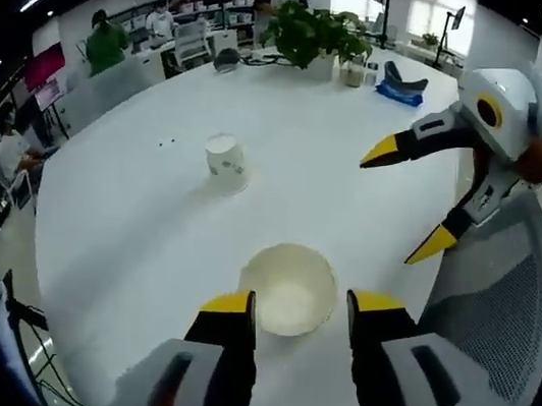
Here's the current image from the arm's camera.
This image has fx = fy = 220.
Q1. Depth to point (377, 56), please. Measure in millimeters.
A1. Around 1093 millimeters

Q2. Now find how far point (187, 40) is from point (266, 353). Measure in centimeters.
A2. Around 321.0 centimeters

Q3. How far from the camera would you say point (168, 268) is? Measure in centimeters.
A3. Around 28.7 centimeters

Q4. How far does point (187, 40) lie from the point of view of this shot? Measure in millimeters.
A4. Around 2118 millimeters

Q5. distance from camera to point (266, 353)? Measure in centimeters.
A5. Around 21.2 centimeters

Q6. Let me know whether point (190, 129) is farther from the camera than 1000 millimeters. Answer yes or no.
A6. No

